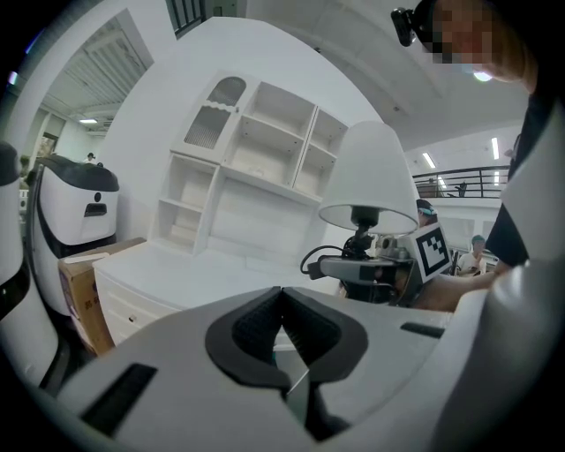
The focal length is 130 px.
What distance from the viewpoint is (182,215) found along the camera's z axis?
799 millimetres

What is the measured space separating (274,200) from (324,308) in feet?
3.044

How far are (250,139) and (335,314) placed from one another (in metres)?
1.070

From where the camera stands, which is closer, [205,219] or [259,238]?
[205,219]

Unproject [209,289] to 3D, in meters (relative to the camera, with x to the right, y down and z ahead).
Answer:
(-0.291, 0.255, 0.463)

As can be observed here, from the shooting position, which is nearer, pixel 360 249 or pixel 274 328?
pixel 274 328

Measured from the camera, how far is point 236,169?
2.092ft

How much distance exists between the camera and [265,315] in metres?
0.082

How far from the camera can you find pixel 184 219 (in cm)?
80.5

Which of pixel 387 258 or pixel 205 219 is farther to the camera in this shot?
pixel 205 219

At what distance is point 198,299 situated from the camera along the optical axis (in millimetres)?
385

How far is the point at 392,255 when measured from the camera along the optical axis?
161 millimetres

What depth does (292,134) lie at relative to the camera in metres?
0.698

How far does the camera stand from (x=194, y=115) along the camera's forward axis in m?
0.525

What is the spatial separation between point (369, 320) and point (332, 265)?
0.132 meters

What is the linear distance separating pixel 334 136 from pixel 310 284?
3.824ft

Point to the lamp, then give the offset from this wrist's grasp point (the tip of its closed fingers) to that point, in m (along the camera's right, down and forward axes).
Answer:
(369, 172), offset (0.118, -0.130, 0.056)

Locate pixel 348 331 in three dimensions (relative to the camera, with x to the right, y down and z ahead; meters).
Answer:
(0.030, 0.049, 0.048)
